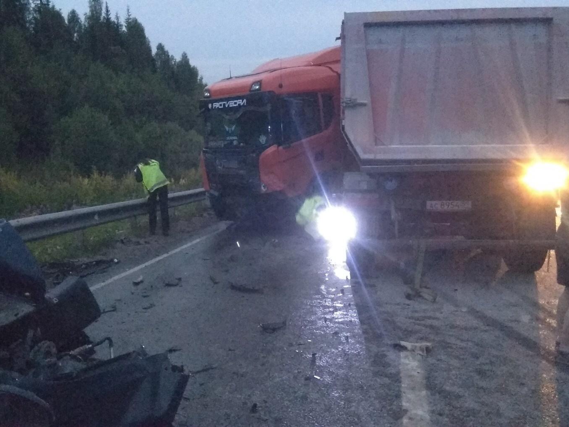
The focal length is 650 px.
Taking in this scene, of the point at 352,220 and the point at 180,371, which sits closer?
the point at 180,371

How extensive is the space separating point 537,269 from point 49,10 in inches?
2783

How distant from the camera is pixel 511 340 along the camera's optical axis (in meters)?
5.58

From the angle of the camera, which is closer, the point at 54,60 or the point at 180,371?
the point at 180,371

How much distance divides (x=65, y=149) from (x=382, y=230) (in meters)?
31.2

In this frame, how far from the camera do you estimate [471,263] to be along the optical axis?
918 cm

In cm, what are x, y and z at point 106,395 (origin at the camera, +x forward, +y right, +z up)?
(350, -95, -97)

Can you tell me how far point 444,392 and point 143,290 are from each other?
4.37 metres

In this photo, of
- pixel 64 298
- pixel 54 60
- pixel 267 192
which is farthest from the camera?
pixel 54 60

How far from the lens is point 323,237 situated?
1222cm

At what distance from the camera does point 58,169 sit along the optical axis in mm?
29659

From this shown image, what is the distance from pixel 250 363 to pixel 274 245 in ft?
20.7

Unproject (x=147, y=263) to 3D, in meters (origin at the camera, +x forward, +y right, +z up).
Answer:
(9.61, -2.01, -0.73)

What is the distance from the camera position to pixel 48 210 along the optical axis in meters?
16.6

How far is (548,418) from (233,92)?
31.4 feet

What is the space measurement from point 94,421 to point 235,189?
9519mm

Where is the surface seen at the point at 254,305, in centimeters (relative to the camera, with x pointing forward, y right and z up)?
(709, -33, -100)

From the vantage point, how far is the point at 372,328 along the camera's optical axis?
238 inches

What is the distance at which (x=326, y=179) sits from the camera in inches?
492

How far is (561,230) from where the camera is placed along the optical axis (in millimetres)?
5085

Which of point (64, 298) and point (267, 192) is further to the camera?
point (267, 192)

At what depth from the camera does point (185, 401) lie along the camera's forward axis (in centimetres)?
437

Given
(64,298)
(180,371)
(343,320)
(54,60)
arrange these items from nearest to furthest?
1. (180,371)
2. (64,298)
3. (343,320)
4. (54,60)
